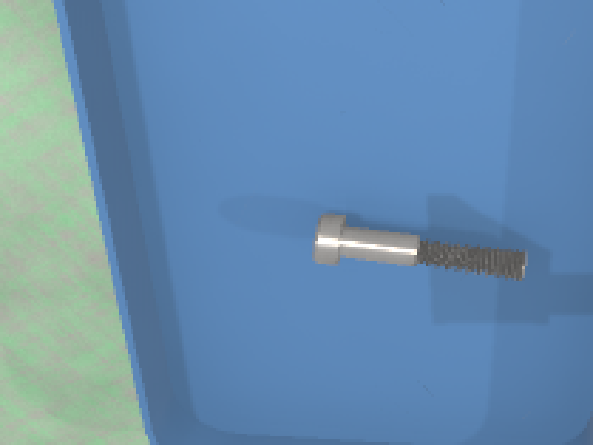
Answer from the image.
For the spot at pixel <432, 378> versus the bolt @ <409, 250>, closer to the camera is the bolt @ <409, 250>.
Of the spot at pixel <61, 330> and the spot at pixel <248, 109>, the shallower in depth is the spot at pixel <248, 109>.
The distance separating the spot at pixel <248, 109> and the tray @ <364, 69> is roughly 3.0cm.
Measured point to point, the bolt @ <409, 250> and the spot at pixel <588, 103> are 5.8cm apart.
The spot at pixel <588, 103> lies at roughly 21.3cm from the camera.
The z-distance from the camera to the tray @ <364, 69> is 22.0cm.
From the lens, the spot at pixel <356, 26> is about 21.4cm away.
